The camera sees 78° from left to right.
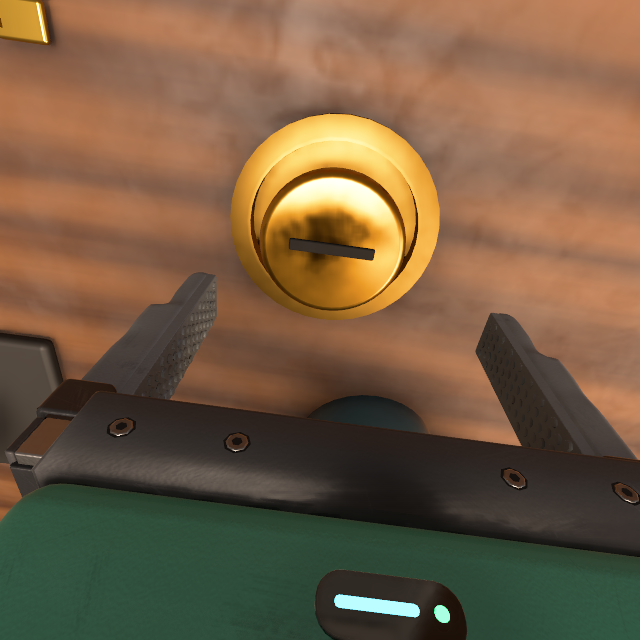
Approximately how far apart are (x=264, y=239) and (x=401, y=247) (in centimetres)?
7.0

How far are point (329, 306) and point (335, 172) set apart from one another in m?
0.07

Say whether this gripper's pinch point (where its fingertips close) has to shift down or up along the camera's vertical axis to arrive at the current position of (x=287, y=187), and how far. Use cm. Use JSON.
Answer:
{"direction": "up", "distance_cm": 6.1}

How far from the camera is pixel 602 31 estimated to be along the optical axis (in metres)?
0.18

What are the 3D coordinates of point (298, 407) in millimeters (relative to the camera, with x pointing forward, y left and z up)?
(310, 17, -69)

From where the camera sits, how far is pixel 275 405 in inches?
12.21

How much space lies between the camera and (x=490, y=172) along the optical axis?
0.705ft

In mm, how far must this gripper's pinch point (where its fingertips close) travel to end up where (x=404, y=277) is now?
87

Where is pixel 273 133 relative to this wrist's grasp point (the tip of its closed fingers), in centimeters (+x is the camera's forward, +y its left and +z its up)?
(4.7, 3.7, 9.7)

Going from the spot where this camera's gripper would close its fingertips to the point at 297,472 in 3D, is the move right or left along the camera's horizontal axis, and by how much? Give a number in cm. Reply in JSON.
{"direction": "left", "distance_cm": 1.6}

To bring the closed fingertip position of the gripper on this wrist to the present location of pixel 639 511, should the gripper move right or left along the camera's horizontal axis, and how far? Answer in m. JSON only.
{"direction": "right", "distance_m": 0.043}

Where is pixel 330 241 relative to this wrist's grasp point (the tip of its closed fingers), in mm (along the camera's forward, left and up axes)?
(36, 7, 37)

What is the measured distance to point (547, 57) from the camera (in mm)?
188

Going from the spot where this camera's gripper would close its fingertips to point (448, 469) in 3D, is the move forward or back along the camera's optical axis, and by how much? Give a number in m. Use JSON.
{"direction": "back", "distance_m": 0.093}

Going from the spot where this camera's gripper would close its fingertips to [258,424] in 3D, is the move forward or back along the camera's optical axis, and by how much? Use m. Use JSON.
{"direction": "back", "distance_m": 0.089}

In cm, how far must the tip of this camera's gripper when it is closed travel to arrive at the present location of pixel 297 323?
11.0

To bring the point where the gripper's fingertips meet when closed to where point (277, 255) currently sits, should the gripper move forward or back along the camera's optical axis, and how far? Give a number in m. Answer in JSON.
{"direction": "forward", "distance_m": 0.042}

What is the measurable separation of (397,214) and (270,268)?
71mm

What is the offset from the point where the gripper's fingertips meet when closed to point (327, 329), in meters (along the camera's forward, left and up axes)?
(0.108, 0.007, -0.009)

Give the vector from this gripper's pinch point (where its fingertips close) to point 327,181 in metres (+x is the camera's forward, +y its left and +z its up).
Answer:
(0.021, 0.009, 0.063)
